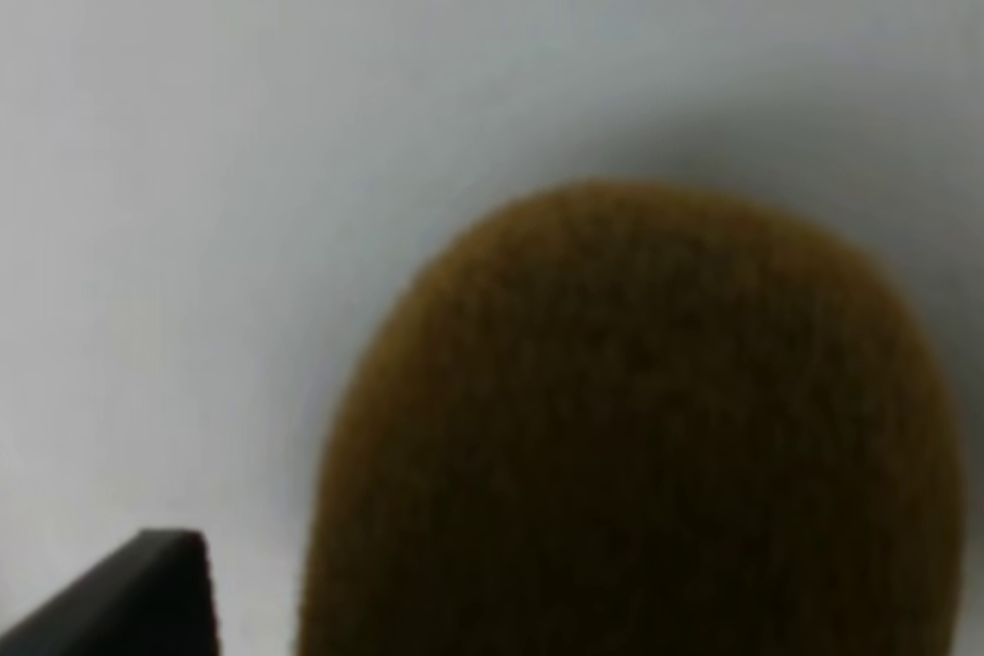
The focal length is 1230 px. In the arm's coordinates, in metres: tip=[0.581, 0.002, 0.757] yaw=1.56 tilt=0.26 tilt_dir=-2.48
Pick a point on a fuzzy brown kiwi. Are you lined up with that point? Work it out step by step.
Fuzzy brown kiwi: pixel (642, 499)
Going straight down, the gripper lands at: (630, 578)
Offset right in the picture: about 0.003 m
Offset up in the picture: about 0.012 m
Picture right, in the arm's axes = (cos(yaw), sin(yaw)) = (cos(1.56), sin(1.56)) = (0.011, 1.000)
Picture up, in the arm's axes = (-sin(yaw), cos(yaw)) = (-1.000, 0.011)
Move = offset right * picture right + offset up * picture up = 0.003 * (0.011, 1.000) + 0.012 * (-1.000, 0.011) = (-0.012, 0.003) m
Target = tip + move = (0.581, 0.002) + (-0.012, 0.003) = (0.569, 0.005) m
Length of the move = sqrt((-0.012)^2 + 0.003^2) = 0.012 m
Lined up (within 0.02 m)? 0.012 < 0.02, so yes
